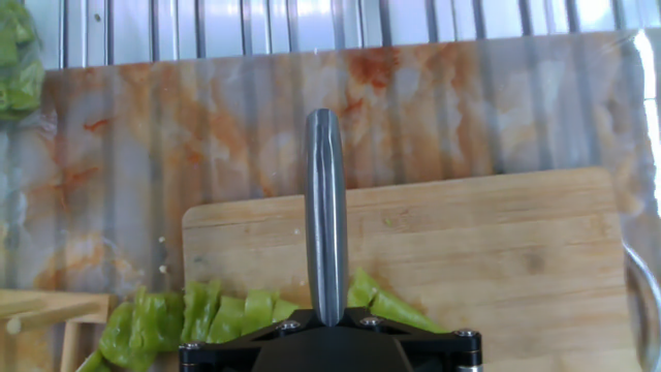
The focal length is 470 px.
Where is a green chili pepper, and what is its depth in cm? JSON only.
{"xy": [202, 293], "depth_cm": 34.8}
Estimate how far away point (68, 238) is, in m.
0.387
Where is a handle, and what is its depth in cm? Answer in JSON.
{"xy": [324, 169], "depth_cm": 15.1}
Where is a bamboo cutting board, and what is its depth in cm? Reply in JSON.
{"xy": [494, 249], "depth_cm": 36.3}
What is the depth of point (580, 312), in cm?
35.6
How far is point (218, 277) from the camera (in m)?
0.362
